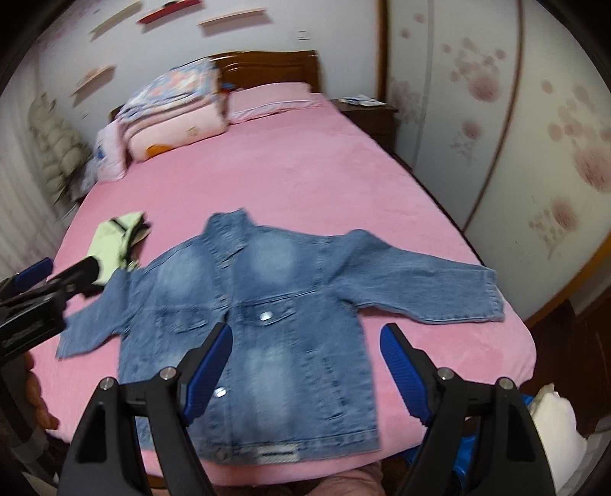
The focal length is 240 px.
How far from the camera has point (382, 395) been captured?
32.8cm

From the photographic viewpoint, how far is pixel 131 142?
0.949 meters

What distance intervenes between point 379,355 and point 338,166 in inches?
25.78

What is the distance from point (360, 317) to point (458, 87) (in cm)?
139.9

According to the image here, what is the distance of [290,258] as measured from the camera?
1.739 ft

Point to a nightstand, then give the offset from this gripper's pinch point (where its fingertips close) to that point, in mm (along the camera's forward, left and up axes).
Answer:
(367, 115), offset (1285, -439, 1101)

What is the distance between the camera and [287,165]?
2.688 ft

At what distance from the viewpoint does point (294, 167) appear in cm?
80.4

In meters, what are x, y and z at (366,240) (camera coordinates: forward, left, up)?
(0.489, -0.128, 0.046)

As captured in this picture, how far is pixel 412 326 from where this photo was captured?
1.317 feet

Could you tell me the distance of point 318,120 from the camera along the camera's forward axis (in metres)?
1.121

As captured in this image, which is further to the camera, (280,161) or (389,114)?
(389,114)

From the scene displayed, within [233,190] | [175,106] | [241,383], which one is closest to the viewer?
[241,383]

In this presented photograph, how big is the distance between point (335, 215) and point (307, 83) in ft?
4.748

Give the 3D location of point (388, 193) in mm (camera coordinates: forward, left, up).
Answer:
(671, -252, 211)

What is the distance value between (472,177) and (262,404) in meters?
1.432

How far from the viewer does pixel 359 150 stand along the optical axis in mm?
865

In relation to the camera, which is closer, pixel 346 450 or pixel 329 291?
pixel 346 450
